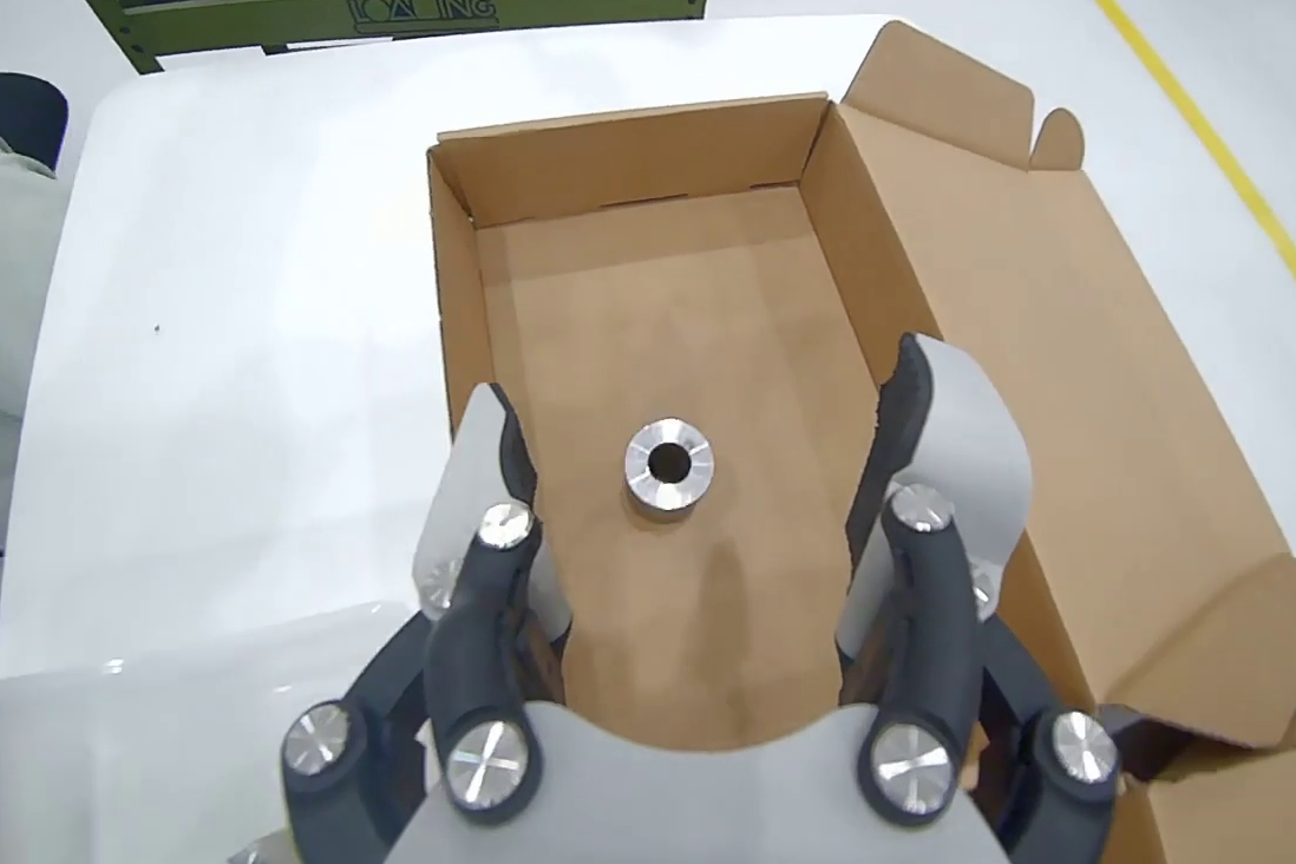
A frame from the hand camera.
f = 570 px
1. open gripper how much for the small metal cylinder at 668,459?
1.4 inches
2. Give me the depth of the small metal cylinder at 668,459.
9.7 inches
